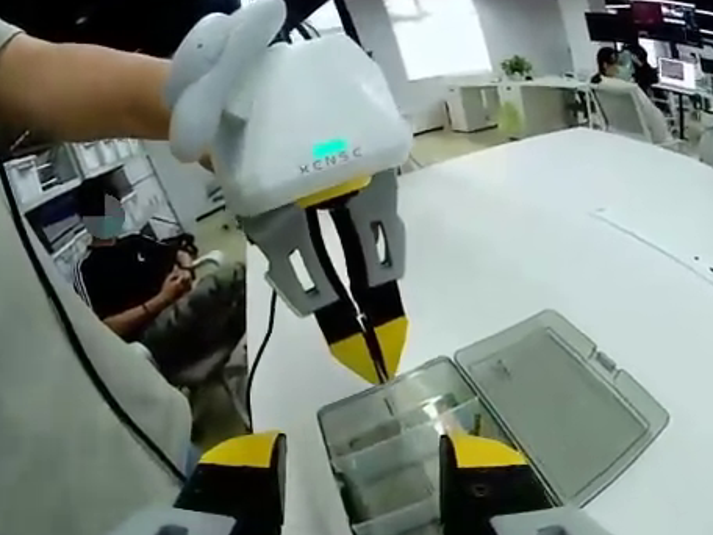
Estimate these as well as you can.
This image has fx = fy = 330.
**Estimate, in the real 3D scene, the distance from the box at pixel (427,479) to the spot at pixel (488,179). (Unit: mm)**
Straight line: 640mm.

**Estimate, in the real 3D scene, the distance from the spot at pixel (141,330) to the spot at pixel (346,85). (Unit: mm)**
Straight line: 1152mm.

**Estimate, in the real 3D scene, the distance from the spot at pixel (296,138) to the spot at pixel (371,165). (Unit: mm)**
Straight line: 23mm.

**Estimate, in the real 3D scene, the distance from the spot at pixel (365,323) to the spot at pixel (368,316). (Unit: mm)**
Straight line: 5mm.

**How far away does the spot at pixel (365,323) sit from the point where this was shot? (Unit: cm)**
Close to 18.7cm.

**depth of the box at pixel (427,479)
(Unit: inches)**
Close to 8.3in.

